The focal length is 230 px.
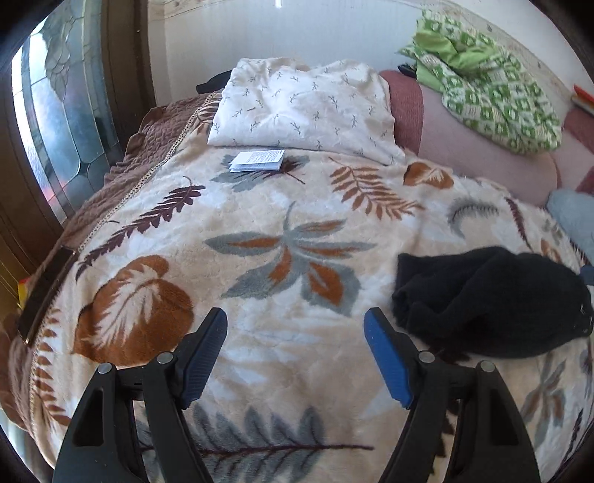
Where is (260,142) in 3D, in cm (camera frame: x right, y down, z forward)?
(-6.5, -19.5, 38.2)

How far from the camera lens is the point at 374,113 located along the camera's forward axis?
1.218ft

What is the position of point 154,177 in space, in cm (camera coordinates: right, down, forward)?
(-24.8, -12.7, 33.1)

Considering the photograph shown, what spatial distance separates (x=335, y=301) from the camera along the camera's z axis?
191 millimetres

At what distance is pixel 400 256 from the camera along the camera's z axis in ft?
0.72

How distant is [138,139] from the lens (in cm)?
37.4

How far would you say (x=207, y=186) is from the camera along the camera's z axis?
31.0 centimetres

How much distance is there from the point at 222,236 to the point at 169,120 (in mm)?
389

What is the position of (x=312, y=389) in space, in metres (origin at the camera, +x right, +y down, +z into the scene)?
(0.011, 0.097, 0.137)

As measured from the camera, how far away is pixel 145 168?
0.34m

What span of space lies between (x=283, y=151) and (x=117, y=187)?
30.4cm

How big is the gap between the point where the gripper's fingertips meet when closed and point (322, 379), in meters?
0.06

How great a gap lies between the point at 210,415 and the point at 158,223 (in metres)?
0.23

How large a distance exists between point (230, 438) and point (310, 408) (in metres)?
0.06

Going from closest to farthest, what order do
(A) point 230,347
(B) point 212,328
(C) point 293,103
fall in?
1. (B) point 212,328
2. (A) point 230,347
3. (C) point 293,103

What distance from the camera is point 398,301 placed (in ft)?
0.61

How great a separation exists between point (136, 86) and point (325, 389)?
1.05 metres

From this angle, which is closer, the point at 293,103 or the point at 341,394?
the point at 341,394

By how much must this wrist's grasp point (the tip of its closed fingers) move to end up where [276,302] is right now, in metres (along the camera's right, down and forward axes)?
(-0.016, 0.010, 0.058)

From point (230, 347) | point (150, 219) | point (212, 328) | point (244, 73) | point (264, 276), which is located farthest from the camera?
point (244, 73)

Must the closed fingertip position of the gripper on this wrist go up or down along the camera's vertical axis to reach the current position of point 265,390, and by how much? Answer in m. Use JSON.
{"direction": "down", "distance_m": 0.062}

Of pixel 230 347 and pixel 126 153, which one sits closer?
pixel 230 347

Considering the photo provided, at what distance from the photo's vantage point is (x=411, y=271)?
20.0cm

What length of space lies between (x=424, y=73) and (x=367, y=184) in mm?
418

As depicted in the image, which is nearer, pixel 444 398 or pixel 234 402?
pixel 444 398

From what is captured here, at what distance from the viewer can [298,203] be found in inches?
11.31

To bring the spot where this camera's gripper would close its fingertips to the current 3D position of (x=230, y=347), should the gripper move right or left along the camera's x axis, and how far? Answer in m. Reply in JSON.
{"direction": "left", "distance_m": 0.049}
